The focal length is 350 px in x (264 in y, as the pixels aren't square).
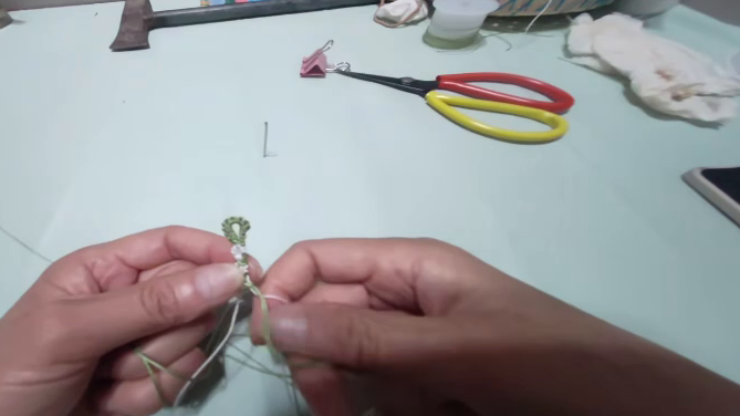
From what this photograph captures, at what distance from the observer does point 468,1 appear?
30.2cm

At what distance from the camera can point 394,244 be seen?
0.143 metres

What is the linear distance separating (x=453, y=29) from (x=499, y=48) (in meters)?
0.054

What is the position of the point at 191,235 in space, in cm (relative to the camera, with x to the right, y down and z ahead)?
(-6.9, 1.7, 13.1)

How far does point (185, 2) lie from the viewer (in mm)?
334

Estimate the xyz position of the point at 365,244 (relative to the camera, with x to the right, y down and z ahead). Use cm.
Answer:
(-0.3, 1.7, 14.3)

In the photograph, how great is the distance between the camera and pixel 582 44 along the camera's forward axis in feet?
1.110

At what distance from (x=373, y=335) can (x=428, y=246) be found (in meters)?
0.044

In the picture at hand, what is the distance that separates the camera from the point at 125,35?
26.4 cm

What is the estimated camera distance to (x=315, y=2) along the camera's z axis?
342 mm

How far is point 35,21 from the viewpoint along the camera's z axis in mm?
273

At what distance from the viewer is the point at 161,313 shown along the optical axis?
10.7 centimetres

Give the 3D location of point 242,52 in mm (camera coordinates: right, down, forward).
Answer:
(-112, -194, 288)

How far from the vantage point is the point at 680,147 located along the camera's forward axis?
298mm
